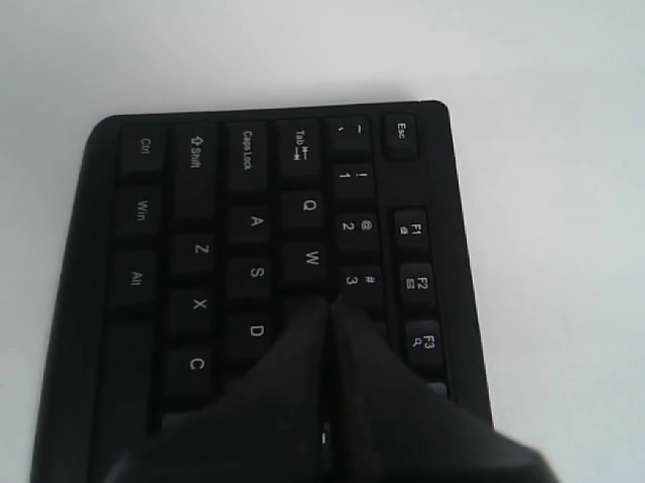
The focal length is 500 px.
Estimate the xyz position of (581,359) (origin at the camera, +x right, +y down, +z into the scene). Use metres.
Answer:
(0.095, 0.051, 0.184)

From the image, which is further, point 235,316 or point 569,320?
point 569,320

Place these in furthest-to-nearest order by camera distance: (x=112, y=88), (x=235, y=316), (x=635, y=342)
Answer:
(x=112, y=88) → (x=635, y=342) → (x=235, y=316)

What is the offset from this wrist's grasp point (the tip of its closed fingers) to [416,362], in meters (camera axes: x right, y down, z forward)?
(0.029, 0.011, 0.039)

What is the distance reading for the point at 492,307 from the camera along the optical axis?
18.8cm

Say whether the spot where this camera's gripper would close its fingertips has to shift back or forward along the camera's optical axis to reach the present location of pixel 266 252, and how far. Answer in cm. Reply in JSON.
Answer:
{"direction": "forward", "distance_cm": 5.2}

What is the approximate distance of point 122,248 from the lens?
17.3 cm

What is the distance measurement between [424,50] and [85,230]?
156 mm

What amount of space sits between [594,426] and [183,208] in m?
0.164

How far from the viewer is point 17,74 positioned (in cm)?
21.3

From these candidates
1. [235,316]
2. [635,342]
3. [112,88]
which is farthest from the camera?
[112,88]

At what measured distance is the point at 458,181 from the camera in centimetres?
18.3

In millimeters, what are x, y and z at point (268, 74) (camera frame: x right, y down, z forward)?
(-23, -64, 215)

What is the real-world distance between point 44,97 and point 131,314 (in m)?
0.108

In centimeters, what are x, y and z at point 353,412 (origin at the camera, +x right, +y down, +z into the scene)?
(0.4, 2.6, 6.8)

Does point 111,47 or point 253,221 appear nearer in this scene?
point 253,221

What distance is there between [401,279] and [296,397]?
101 mm

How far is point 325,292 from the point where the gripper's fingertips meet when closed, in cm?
4.9

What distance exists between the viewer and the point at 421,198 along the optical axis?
0.180m

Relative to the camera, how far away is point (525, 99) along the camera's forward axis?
8.34 inches

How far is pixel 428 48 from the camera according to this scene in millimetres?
218

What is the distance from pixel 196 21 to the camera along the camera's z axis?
0.727 feet

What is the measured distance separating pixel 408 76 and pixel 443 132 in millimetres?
40

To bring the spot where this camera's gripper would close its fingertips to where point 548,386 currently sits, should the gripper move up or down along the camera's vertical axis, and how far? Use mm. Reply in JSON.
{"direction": "down", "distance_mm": 26}

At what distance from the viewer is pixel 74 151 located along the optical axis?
0.203m

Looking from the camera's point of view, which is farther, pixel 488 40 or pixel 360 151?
pixel 488 40

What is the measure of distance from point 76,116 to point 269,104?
0.262ft
